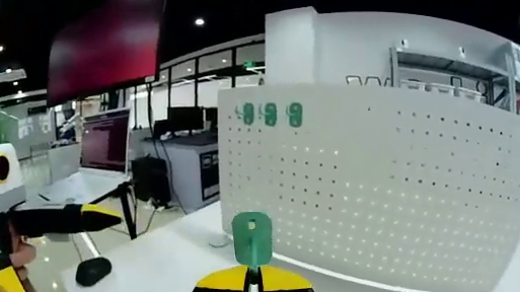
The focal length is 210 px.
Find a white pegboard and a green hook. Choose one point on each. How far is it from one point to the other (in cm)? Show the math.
White pegboard: pixel (387, 195), depth ≈ 30.5 cm
Green hook: pixel (251, 238), depth ≈ 13.1 cm
Gap in the image plane ≈ 22.3 cm
Depth gap = 30.5 - 13.1 = 17.4 cm
Straight-line distance = √(gap in the image plane² + depth gap²) = √(22.3² + 17.4²) = 28.3 cm
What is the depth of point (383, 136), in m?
0.293
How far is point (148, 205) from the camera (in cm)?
243.1
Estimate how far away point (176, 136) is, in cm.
293.7
